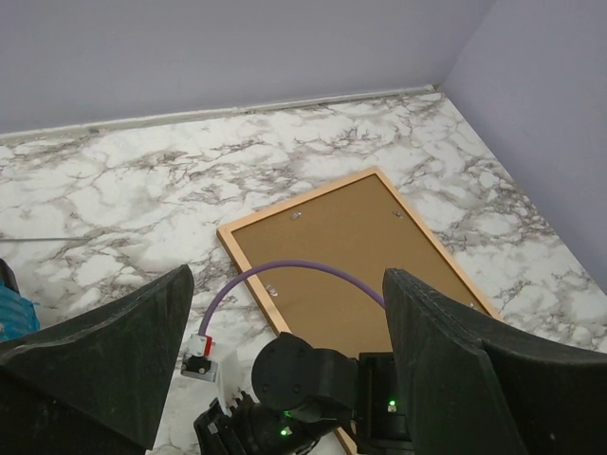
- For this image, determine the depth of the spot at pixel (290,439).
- ~33.5 cm.
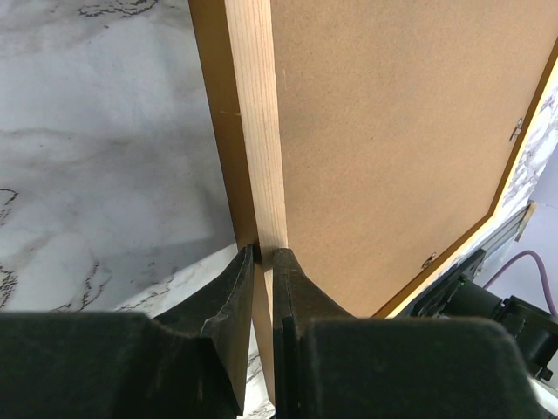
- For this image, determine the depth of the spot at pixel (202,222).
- ~14.1 cm.
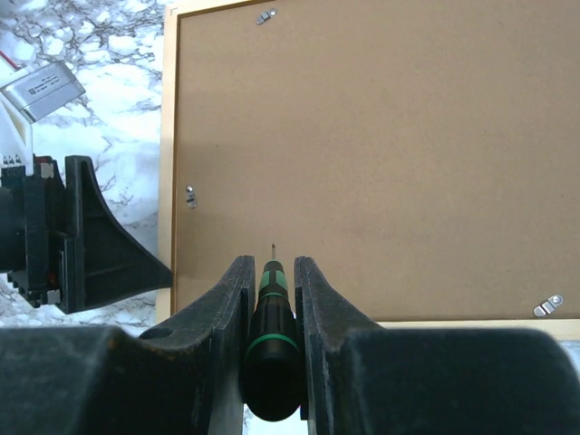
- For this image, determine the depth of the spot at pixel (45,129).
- ~39.6 cm.
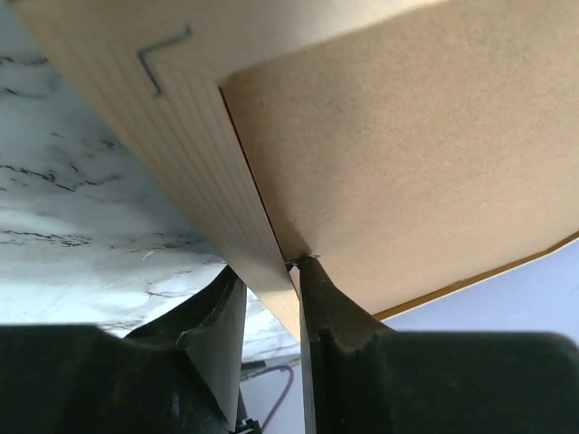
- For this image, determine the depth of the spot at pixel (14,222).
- ~8.5 cm.
